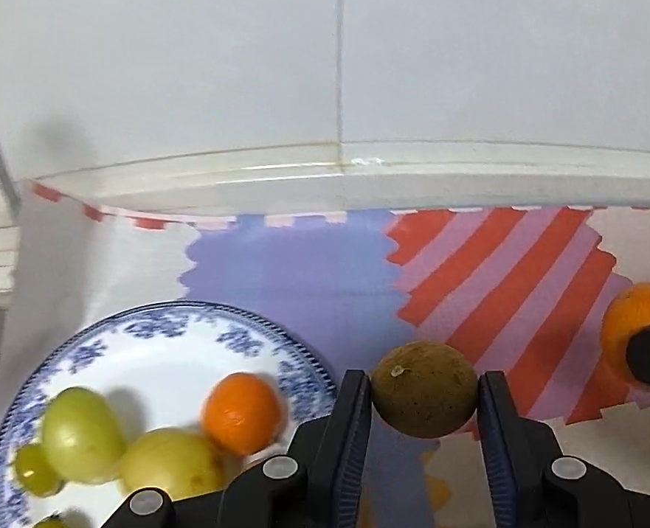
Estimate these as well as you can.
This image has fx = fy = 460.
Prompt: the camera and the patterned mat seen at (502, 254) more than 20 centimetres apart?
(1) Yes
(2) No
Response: (1)

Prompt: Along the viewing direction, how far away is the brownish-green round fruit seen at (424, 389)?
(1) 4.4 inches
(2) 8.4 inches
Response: (1)

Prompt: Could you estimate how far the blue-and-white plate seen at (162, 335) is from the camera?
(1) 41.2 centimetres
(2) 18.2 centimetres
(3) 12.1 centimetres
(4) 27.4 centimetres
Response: (4)

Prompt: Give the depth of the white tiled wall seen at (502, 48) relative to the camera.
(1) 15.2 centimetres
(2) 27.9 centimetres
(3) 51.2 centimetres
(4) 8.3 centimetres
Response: (2)

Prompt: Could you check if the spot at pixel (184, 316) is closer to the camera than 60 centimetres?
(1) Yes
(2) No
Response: (1)

